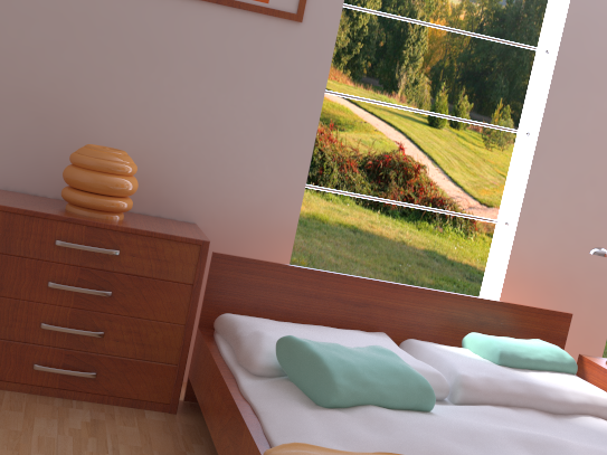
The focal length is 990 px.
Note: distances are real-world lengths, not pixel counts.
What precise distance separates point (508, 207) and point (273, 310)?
3.82ft

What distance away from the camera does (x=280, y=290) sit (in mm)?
3609

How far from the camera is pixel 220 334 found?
134 inches

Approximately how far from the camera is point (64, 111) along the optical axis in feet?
11.8

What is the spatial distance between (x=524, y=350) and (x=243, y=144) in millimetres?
1269

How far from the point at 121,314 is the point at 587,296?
198 centimetres

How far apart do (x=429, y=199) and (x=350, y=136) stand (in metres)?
0.63

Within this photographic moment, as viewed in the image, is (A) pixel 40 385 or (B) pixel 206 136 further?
(B) pixel 206 136

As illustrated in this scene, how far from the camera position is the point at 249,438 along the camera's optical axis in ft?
8.25

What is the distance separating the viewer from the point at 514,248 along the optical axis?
4071mm

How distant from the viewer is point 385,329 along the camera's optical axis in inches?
147

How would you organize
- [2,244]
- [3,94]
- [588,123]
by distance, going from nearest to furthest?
[2,244] → [3,94] → [588,123]

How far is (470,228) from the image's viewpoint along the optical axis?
244 inches

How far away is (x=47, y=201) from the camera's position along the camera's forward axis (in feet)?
11.5

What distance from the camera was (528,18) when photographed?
606 centimetres

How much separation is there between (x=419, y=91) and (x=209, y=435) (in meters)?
3.31

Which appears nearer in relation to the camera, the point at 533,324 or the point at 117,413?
the point at 117,413

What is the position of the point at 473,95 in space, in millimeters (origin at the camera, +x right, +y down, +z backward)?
(1027, -800, -6097)

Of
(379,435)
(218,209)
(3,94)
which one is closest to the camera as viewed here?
(379,435)

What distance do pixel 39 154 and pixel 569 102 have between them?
208 cm

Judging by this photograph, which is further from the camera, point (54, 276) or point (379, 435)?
point (54, 276)

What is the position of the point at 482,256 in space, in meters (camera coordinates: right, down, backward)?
(1.10, 0.18, -6.22)

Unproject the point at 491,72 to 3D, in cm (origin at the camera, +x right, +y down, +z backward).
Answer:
(113, -94, -609)
